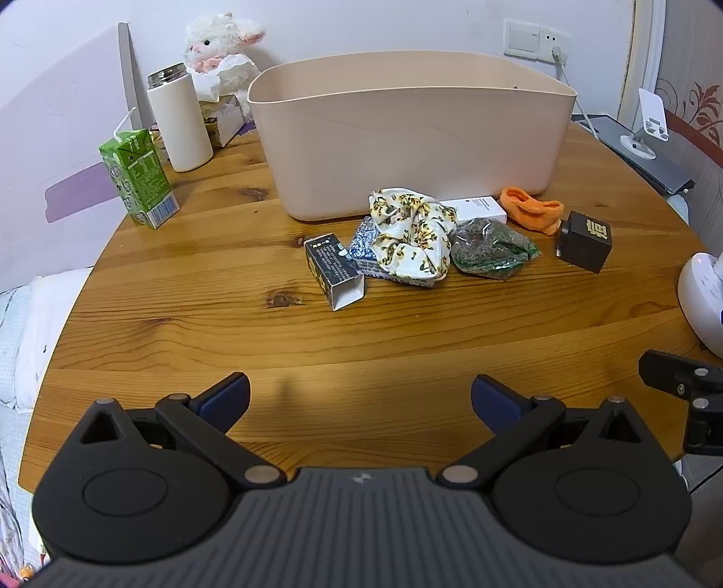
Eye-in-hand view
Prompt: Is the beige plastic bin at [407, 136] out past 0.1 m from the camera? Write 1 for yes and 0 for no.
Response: 1

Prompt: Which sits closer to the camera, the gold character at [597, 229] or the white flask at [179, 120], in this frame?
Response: The gold character

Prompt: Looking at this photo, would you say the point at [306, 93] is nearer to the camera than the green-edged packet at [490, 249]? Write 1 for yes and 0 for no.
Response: 0

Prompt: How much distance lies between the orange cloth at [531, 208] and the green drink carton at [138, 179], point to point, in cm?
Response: Around 37.4 cm

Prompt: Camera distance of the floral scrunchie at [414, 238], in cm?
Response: Around 21.9 cm

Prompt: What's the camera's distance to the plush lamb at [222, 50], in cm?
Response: Around 42.6 cm

